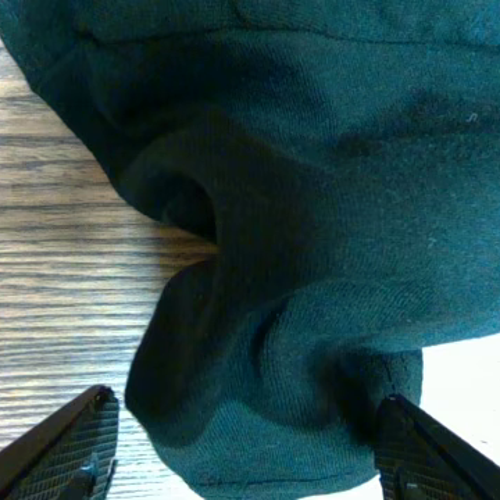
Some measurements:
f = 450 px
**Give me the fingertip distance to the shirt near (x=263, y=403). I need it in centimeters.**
0.5

